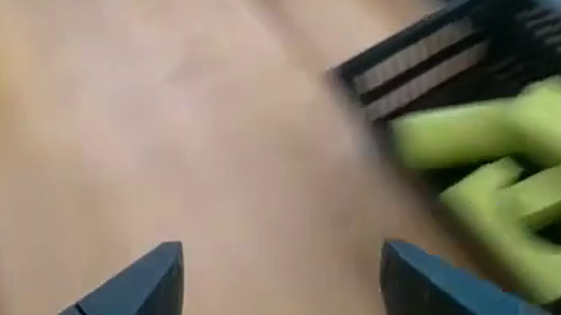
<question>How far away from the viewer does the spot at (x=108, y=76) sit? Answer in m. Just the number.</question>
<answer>0.343</answer>
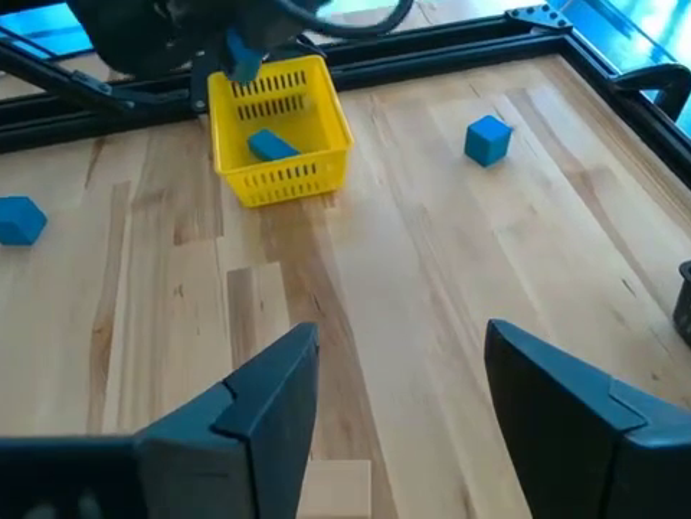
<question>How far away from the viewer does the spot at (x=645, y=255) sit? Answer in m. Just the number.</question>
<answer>0.362</answer>
